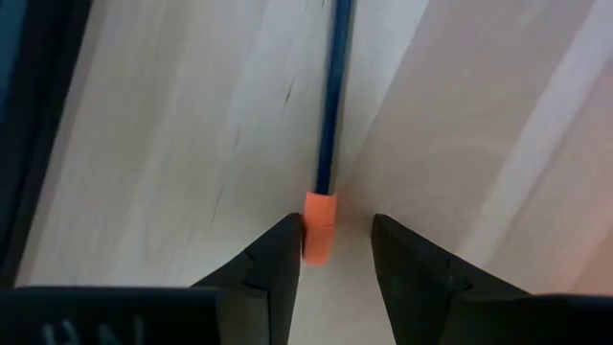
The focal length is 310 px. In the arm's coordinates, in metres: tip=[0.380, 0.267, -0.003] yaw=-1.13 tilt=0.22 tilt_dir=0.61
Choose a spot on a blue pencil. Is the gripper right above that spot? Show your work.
Blue pencil: at (327, 164)
Going straight down, the gripper lands at: (338, 229)
Error right in the image: about -0.003 m
Error up in the image: about 0.024 m
Image right, in the arm's axes = (cos(yaw), sin(yaw)) = (cos(-1.13), sin(-1.13)) = (0.427, -0.904)
Image up, in the arm's axes = (-sin(yaw), cos(yaw)) = (0.904, 0.427)
Move = error right * image right + error up * image up = -0.003 * (0.427, -0.904) + 0.024 * (0.904, 0.427) = (0.020, 0.013) m
Goal = tip + move = (0.380, 0.267) + (0.020, 0.013) = (0.400, 0.280) m
Length of the move = sqrt(0.020^2 + 0.013^2) = 0.024 m
Lined up (within 0.02 m)? 0.024 >= 0.02, so no
